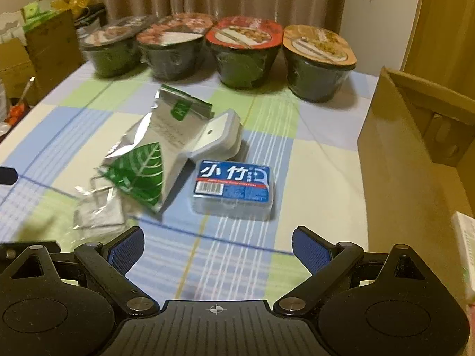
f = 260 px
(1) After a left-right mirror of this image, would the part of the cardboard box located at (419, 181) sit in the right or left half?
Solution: left
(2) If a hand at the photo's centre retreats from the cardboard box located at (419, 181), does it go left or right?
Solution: left
